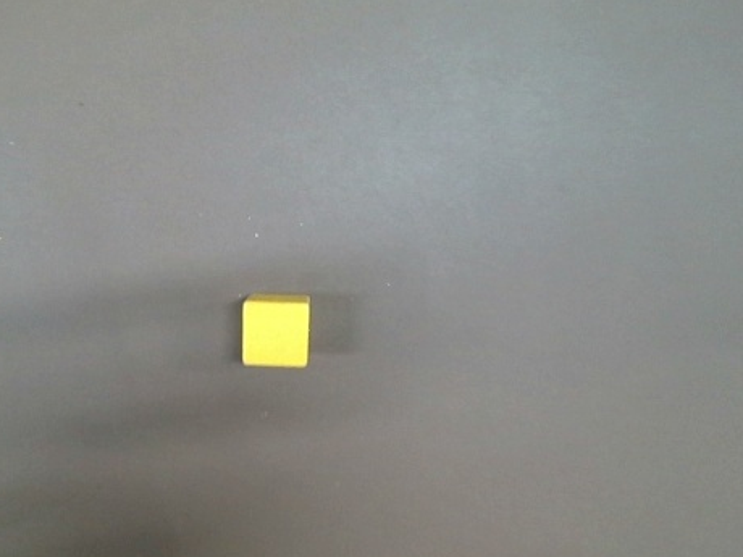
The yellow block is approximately 1.9 inches in width.
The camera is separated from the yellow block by 18.8 inches.
